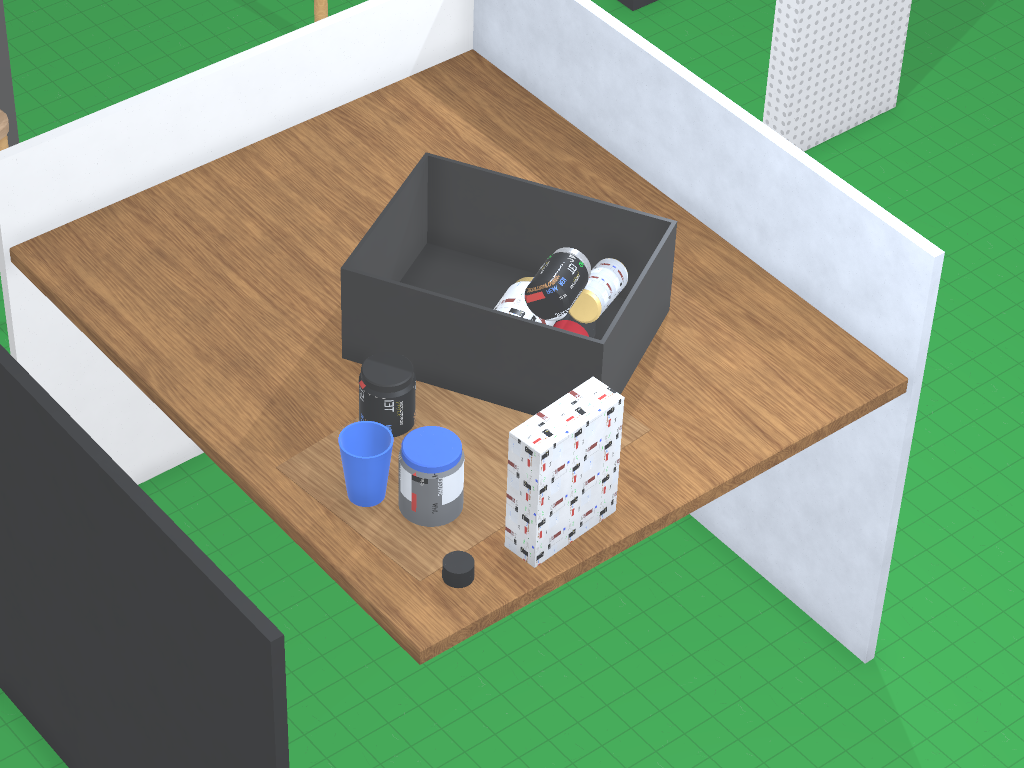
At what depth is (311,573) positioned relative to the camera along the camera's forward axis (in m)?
4.466

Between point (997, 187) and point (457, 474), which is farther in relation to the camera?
point (997, 187)

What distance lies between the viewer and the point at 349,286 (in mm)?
3850

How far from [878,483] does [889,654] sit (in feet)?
1.253

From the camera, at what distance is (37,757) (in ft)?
13.636

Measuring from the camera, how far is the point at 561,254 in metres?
3.848

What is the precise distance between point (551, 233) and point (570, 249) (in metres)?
0.180

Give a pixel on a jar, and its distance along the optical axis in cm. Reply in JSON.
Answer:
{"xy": [431, 476], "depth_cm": 362.5}

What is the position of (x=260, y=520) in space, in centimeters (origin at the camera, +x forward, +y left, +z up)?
(455.4, 42.4, -23.0)

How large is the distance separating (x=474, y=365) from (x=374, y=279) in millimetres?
188

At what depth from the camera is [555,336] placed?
3.754 metres

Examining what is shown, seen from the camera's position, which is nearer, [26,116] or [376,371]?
[376,371]

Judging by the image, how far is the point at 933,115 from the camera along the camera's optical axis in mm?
5474

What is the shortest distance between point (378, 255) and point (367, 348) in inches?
5.60

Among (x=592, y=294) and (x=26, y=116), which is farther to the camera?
(x=26, y=116)

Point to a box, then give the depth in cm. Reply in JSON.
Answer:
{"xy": [563, 471], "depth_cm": 356.7}

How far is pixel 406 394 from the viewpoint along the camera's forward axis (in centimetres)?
377.5

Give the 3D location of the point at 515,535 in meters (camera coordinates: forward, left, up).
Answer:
(3.638, -0.005, -0.204)

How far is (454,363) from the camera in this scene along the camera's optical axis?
3.864 meters
